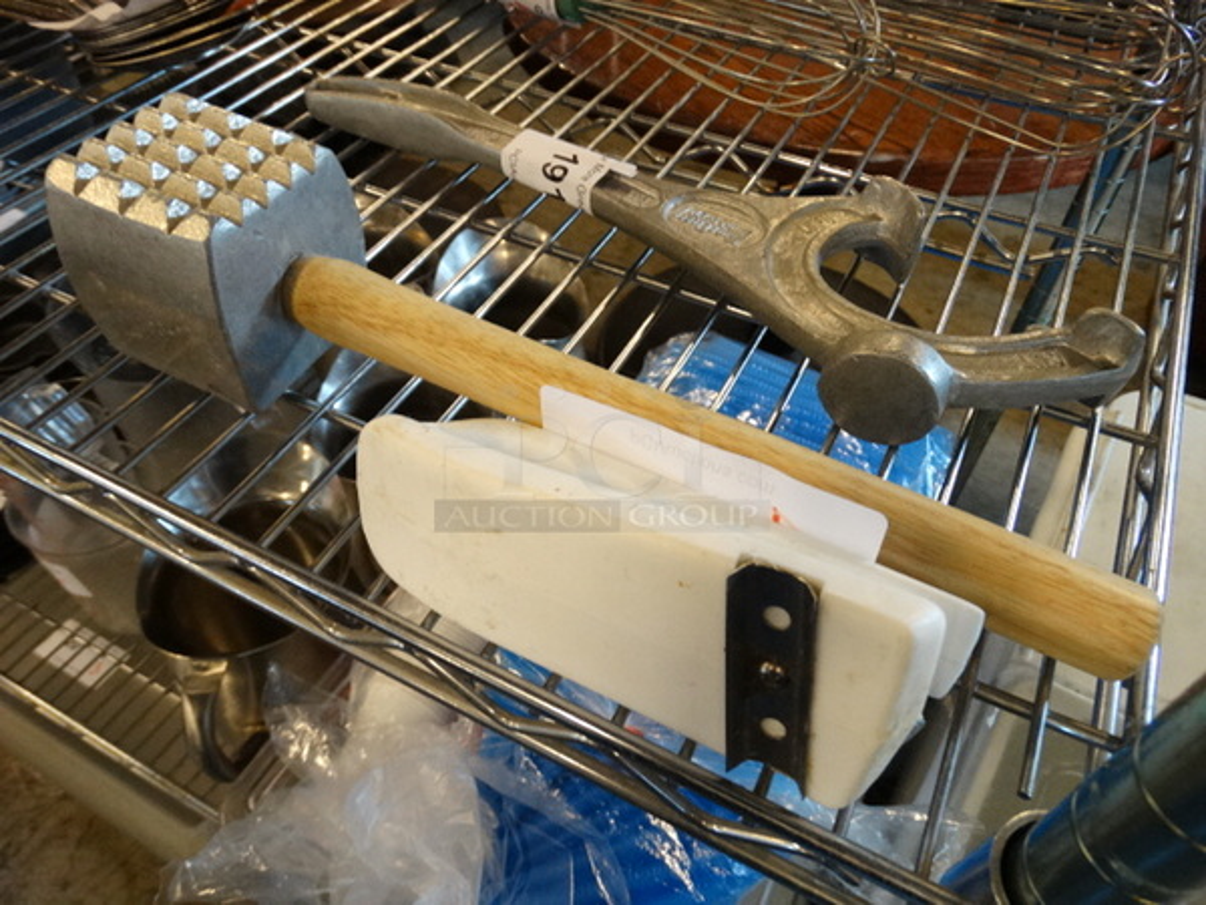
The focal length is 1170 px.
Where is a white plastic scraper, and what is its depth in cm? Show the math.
Pixel: (660, 592)
Endpoints: (358, 465), (919, 700)
Apparent size = sqrt((919 - 358)**2 + (700 - 465)**2) = 608 px
Real size ~ 13.3 cm
Depth = focal length * real size / apparent size = 1170 * 13.3 / 608 = 25.6 cm
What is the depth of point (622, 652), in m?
0.266
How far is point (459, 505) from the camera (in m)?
0.265
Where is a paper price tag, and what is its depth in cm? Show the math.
Pixel: (559, 167)
Endpoints: (501, 155), (636, 173)
Apparent size = sqrt((636 - 501)**2 + (173 - 155)**2) = 136 px
Real size ~ 4.3 cm
Depth = focal length * real size / apparent size = 1170 * 4.3 / 136 = 37.0 cm
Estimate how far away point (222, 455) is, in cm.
46.2
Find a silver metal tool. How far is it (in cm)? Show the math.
Pixel: (788, 272)
Endpoints: (312, 85), (1114, 393)
Apparent size = sqrt((1114 - 312)**2 + (393 - 85)**2) = 859 px
Real size ~ 24.1 cm
Depth = focal length * real size / apparent size = 1170 * 24.1 / 859 = 32.8 cm
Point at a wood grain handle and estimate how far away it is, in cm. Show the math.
Pixel: (917, 523)
Endpoints: (290, 276), (1152, 638)
Apparent size = sqrt((1152 - 290)**2 + (638 - 276)**2) = 935 px
Real size ~ 22.2 cm
Depth = focal length * real size / apparent size = 1170 * 22.2 / 935 = 27.8 cm
